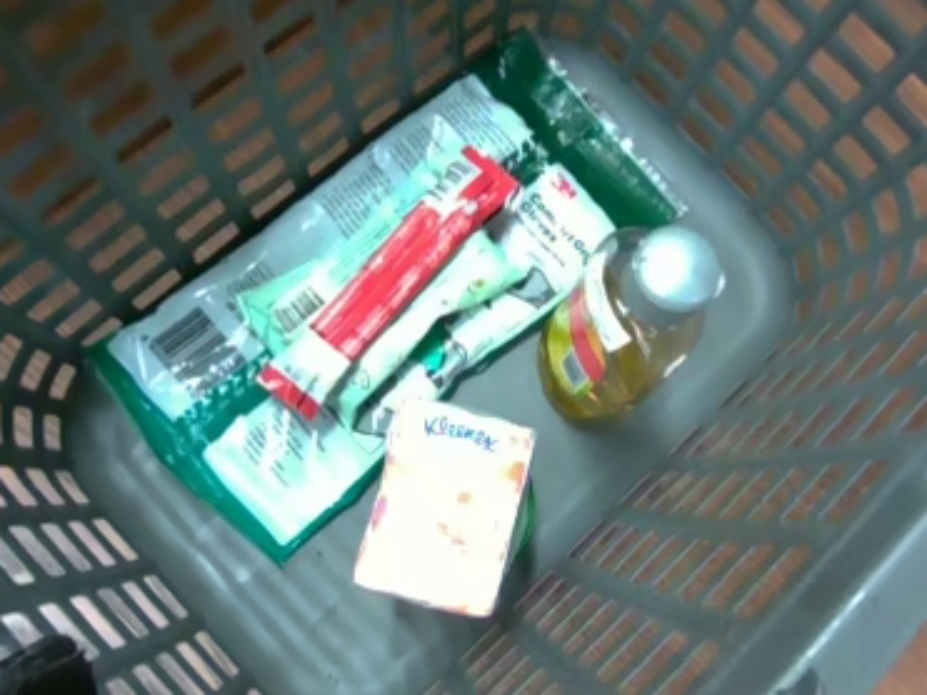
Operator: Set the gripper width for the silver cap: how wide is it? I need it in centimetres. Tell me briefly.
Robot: I'd estimate 2.9 centimeters.
